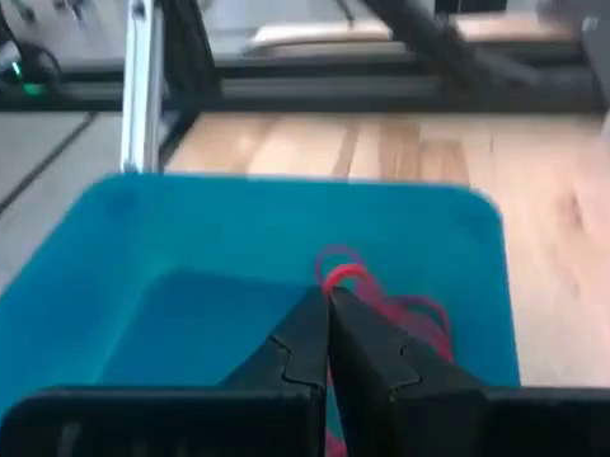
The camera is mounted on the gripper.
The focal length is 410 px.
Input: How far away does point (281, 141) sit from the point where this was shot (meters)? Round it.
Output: 0.32 m
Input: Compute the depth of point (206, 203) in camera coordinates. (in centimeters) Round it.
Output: 20 cm
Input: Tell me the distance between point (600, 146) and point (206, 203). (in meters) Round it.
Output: 0.25 m
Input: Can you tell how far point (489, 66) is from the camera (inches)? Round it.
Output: 12 in
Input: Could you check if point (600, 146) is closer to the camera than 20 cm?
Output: no
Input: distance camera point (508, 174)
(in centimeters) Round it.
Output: 26 cm
